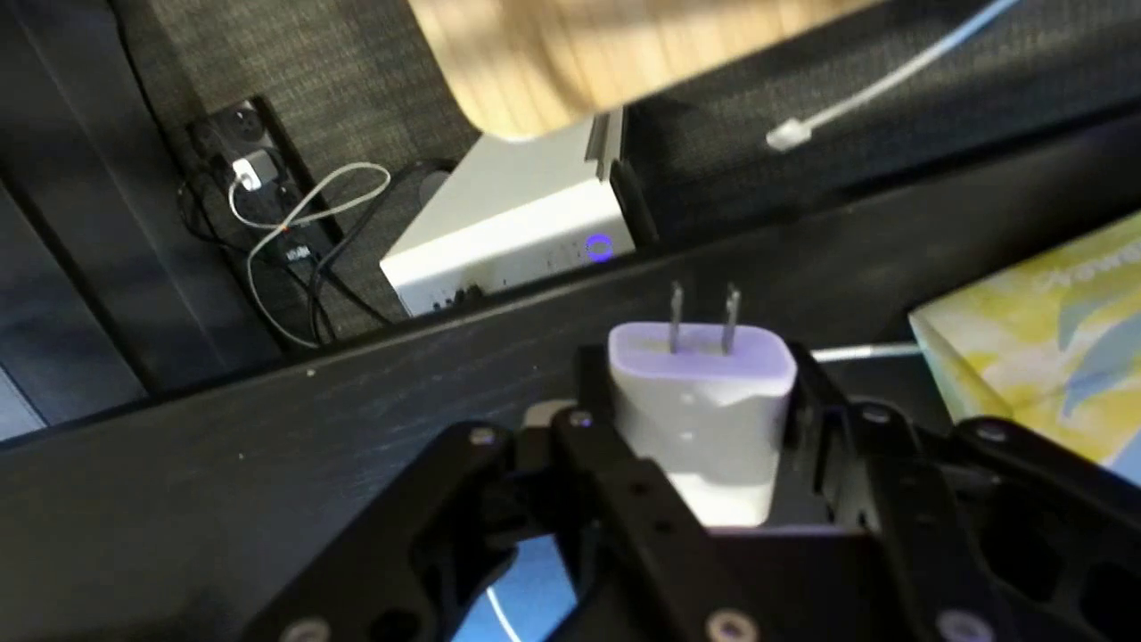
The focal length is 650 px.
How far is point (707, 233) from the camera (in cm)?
22.6
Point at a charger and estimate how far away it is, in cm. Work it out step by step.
Location: (702, 375)
Endpoints: (641, 322), (776, 470)
Apparent size = sqrt((776 - 641)^2 + (470 - 322)^2) = 200 px
Physical size: about 4.8 cm
Depth = focal length * physical size / apparent size = 650 * 4.8 / 200 = 15.6 cm
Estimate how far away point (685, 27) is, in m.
0.14
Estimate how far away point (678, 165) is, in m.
0.93
